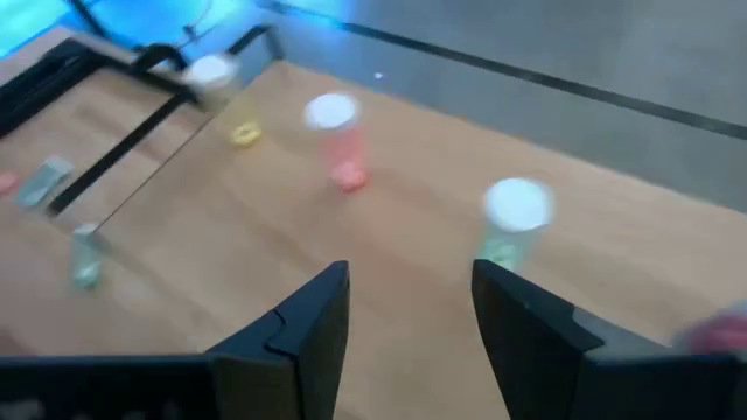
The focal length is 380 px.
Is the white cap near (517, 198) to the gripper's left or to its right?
right
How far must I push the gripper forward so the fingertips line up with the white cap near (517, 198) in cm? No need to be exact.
6
